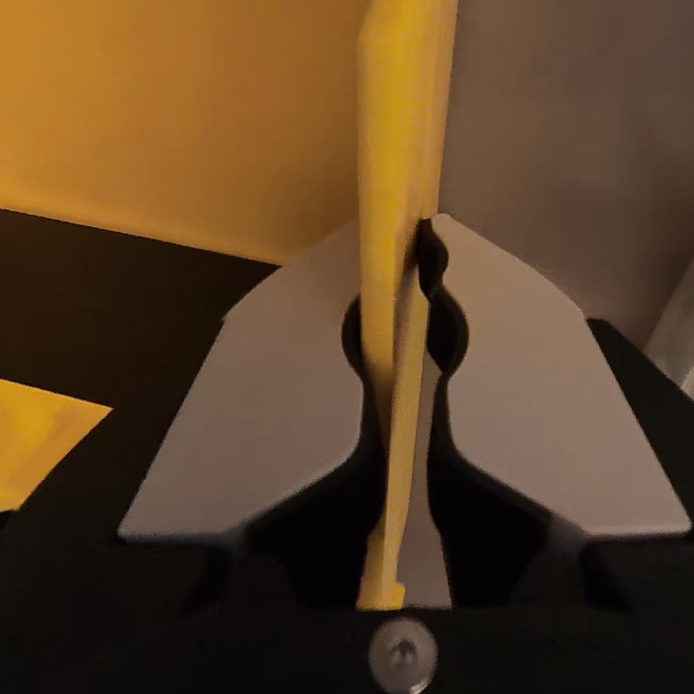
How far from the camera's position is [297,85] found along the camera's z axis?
0.553 feet

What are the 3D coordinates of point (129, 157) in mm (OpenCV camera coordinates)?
(-76, -69, 207)

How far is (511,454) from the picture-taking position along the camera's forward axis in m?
0.074

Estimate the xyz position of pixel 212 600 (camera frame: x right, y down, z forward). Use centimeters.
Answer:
(-1.3, 2.6, 6.7)

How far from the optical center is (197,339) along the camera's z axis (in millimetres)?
97

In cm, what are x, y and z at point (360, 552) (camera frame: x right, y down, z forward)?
(0.3, 2.7, 8.4)

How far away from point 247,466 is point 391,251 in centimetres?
3.9

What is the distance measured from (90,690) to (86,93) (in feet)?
0.639

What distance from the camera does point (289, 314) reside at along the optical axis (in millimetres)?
99

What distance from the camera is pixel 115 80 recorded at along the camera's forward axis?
190 mm

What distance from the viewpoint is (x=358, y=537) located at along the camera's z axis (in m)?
0.082

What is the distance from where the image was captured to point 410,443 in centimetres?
19.3

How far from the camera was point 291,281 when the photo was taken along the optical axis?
10.7cm

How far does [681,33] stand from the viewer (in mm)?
127
